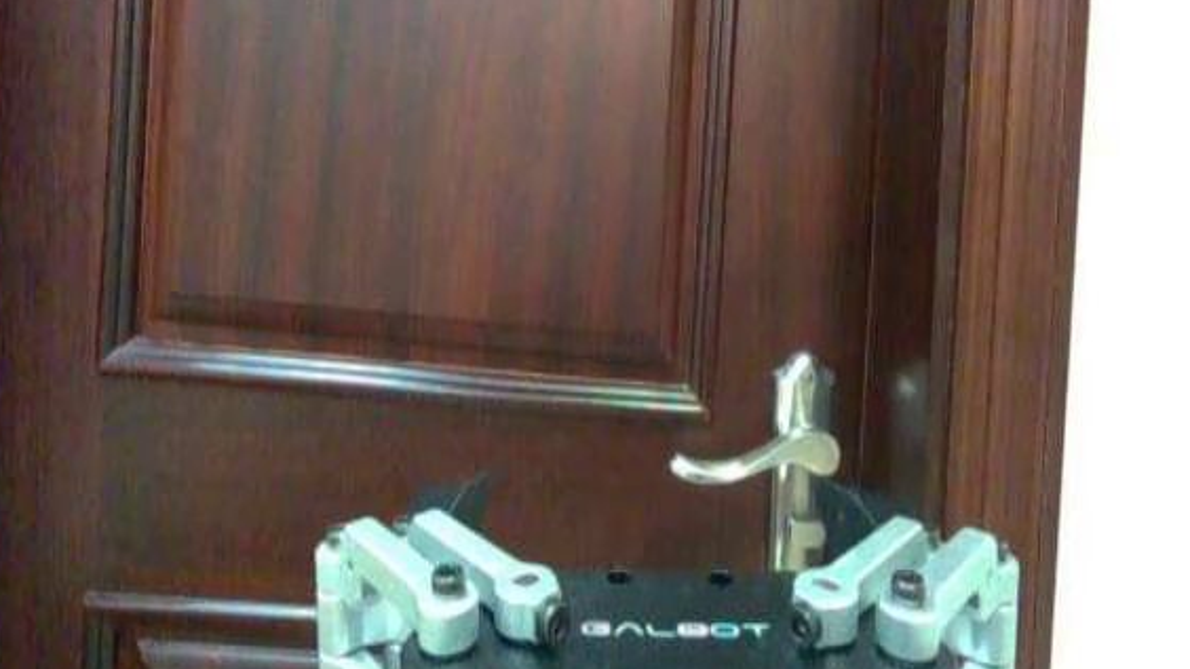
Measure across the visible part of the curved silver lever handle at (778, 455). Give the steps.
Actual span: about 12.2 cm
Edge pixels: (671, 465), (837, 450)
Apparent span = sqrt((837 - 671)^2 + (465 - 450)^2) = 167 px
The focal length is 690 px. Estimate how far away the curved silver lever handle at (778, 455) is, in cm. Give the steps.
Distance from the camera = focal length * actual span / apparent span = 690 * 12.2 / 167 = 50.4 cm
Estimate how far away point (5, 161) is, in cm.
49.1
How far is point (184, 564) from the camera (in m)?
0.492
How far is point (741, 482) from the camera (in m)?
0.506
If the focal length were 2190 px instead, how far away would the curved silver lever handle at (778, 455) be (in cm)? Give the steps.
Distance from the camera = focal length * actual span / apparent span = 2190 * 12.2 / 167 = 160.0 cm
